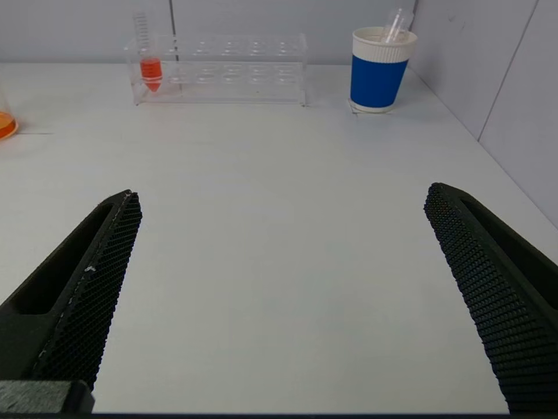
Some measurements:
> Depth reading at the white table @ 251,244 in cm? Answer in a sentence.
I'd say 30.6 cm.
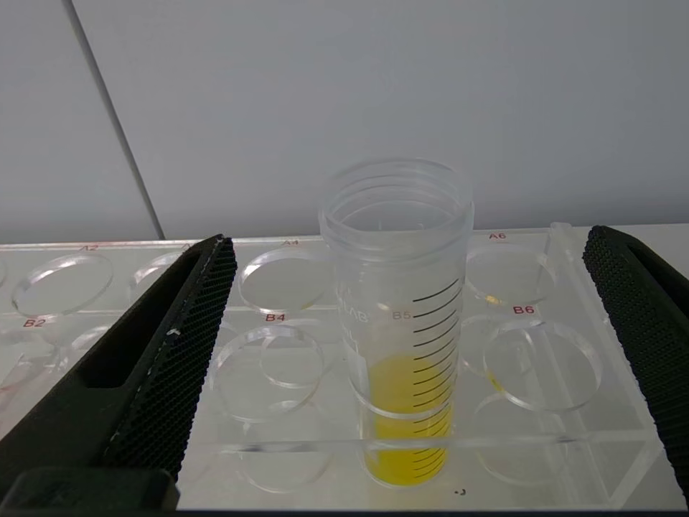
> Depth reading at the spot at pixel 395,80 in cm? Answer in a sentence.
I'd say 24.5 cm.
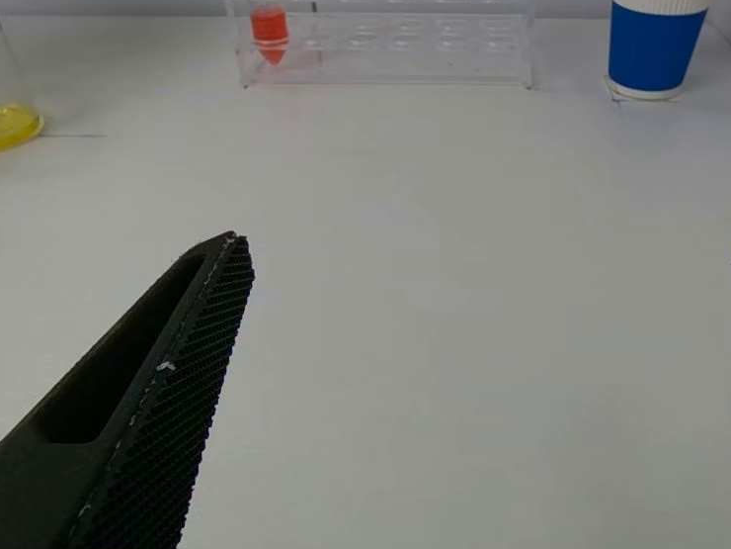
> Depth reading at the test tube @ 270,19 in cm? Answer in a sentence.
I'd say 51.3 cm.
